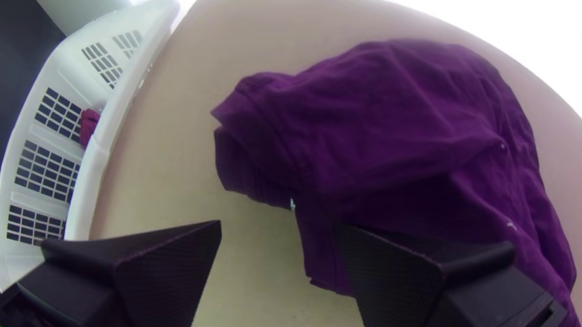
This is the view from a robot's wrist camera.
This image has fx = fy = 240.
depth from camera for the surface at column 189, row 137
Roughly 18.6 centimeters
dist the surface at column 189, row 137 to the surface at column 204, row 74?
Roughly 6.7 centimeters
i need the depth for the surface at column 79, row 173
Roughly 14.9 centimeters
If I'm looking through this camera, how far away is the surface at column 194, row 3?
Roughly 25.2 centimeters
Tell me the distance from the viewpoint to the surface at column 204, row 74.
Roughly 20.7 centimeters
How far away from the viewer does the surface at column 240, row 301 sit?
Roughly 14.5 centimeters
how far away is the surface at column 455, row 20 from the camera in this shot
Roughly 27.8 centimeters
